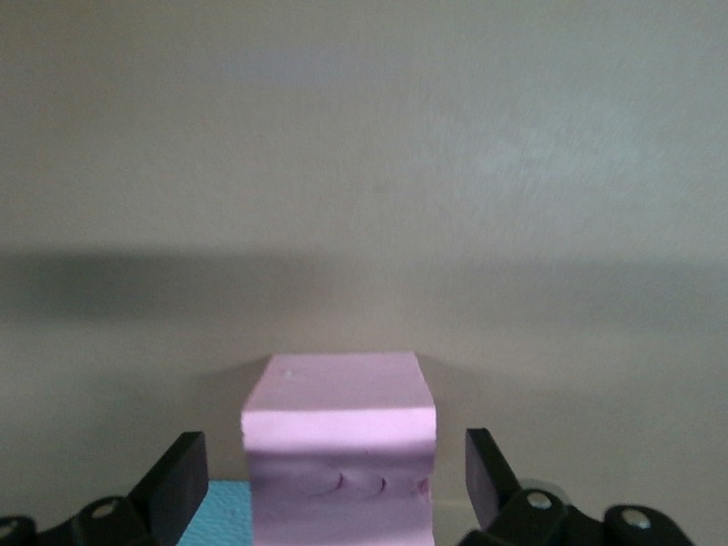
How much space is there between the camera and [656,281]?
0.197 meters

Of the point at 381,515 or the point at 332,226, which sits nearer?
the point at 381,515

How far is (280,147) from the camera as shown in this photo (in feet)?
0.602

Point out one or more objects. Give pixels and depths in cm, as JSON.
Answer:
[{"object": "light blue block", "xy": [222, 513], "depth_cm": 20.2}]

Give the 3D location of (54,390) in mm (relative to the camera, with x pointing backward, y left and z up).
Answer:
(-193, 138, -51)

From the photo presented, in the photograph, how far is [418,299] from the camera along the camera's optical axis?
19.3cm

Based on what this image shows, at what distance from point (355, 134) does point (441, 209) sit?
0.048 meters

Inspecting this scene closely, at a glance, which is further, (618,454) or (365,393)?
(618,454)

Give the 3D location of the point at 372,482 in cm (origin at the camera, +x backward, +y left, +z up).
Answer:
(-13.5, -0.2, -6.4)

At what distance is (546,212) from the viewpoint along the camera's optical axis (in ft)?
0.628

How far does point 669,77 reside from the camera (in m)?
0.186

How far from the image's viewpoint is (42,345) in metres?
0.190

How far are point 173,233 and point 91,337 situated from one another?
59 millimetres

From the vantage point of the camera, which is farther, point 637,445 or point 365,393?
point 637,445

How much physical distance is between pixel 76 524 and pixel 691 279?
0.789ft

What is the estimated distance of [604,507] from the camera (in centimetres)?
21.0

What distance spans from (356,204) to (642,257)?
5.11 inches

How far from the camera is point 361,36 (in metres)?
0.179
